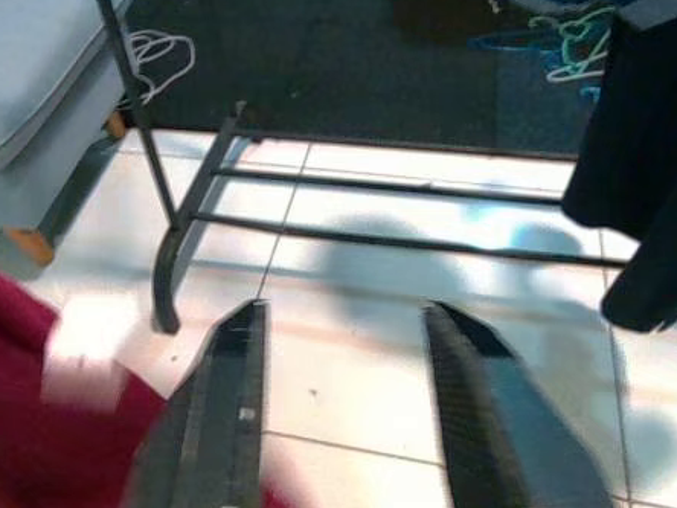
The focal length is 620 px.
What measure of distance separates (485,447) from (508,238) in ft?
3.584

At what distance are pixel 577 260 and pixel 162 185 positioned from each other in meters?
0.638

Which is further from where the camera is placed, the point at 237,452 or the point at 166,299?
the point at 166,299

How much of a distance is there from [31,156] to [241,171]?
0.350m

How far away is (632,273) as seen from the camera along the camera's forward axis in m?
0.718

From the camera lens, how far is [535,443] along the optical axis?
0.253 feet

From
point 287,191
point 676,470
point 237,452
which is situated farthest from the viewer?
point 287,191

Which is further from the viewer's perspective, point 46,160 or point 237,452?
point 46,160

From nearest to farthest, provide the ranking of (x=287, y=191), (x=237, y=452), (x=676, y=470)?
(x=237, y=452) < (x=676, y=470) < (x=287, y=191)

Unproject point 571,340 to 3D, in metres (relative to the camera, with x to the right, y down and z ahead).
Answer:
(0.359, 0.134, 0.982)

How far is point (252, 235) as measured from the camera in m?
1.167

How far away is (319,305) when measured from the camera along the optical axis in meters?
1.051

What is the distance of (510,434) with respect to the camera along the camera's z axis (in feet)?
0.252

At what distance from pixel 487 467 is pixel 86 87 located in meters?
1.149

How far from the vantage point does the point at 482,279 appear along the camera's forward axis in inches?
42.05

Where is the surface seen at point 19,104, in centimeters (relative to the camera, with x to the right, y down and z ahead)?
(-47.9, -22.5, 88.8)

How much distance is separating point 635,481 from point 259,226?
25.33 inches

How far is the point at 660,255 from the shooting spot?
65.5 cm

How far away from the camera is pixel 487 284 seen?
106.3cm

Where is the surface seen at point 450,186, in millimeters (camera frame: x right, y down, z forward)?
(219, -133, 1222)

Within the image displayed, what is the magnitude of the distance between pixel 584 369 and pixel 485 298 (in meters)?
0.185

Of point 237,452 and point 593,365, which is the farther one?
point 593,365

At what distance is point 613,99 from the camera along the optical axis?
2.026 ft
